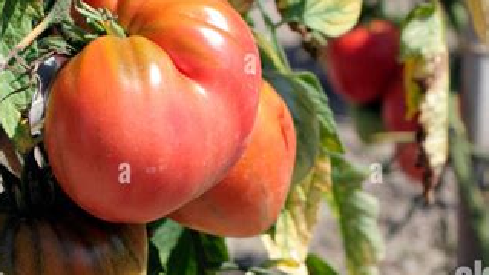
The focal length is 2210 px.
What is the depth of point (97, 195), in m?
0.85
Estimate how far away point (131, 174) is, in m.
0.84
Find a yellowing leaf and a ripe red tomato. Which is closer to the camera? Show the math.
Yellowing leaf: pixel (428, 85), depth ≈ 117.4 cm
Ripe red tomato: pixel (152, 97), depth ≈ 84.3 cm
Compare the depths: 84.3 < 117.4
Closer to the camera: ripe red tomato
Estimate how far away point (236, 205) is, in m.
0.93
